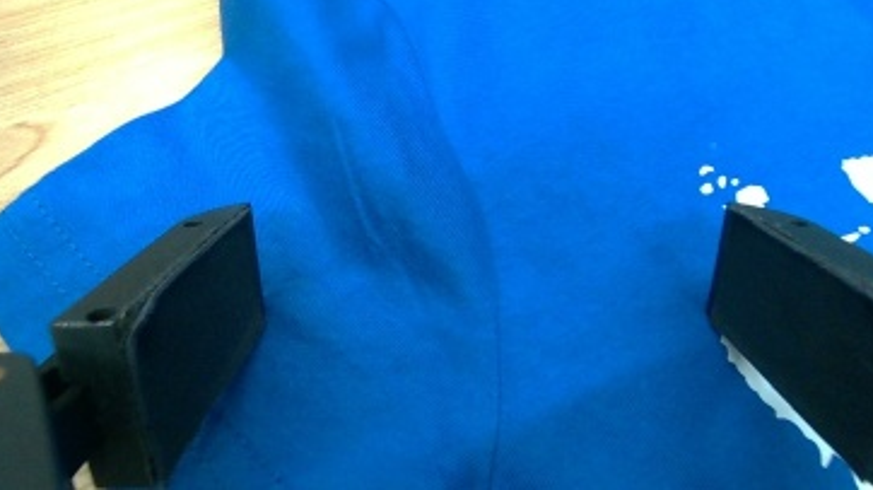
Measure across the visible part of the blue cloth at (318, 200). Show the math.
Physical size ~ 17.1 cm
Edges: (15, 200), (866, 200)
Size in pixels = 866 - 15 = 851 px
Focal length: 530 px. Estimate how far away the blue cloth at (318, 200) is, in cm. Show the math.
Depth = focal length * physical size / size in pixels = 530 * 17.1 / 851 = 10.6 cm
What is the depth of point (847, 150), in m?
0.119
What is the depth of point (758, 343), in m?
0.079
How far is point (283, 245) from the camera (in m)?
0.094
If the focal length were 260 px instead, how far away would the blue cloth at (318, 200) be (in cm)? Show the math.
Depth = focal length * physical size / size in pixels = 260 * 17.1 / 851 = 5.2 cm
